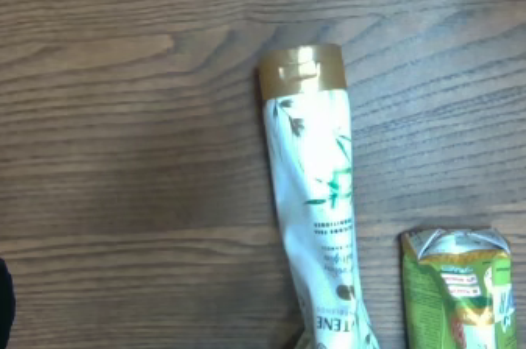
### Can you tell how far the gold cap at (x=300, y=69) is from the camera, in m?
0.268m

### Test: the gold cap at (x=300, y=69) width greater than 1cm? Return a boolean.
true

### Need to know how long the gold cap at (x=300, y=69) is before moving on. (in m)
0.046m

